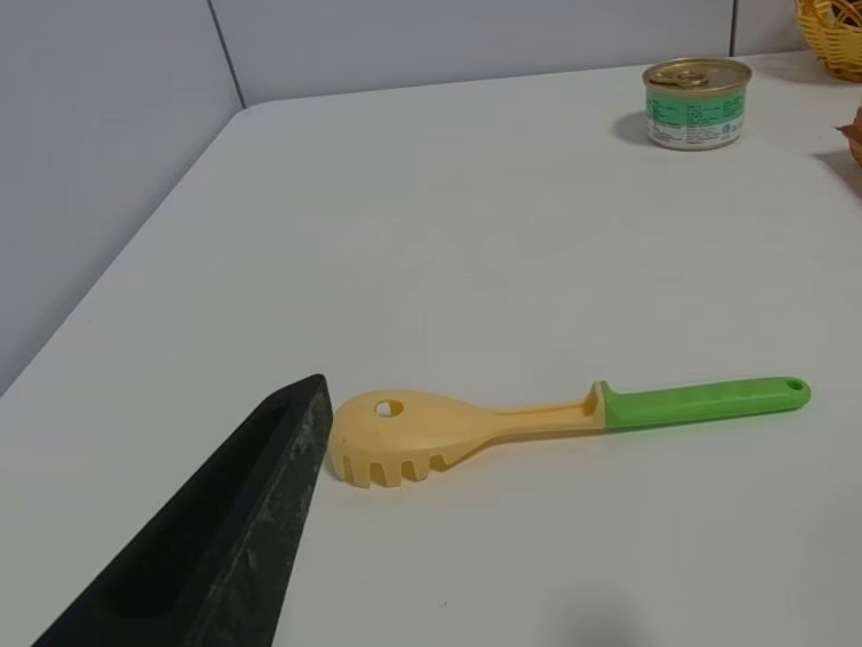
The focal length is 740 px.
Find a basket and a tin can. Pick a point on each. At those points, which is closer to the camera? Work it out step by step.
Basket: at (854, 58), depth ~ 51.3 cm
Tin can: at (692, 85), depth ~ 45.5 cm
Compare the depths: 45.5 < 51.3
Closer: tin can
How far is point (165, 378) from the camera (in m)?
0.331
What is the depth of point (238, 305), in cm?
37.3
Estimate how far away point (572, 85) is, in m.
0.568
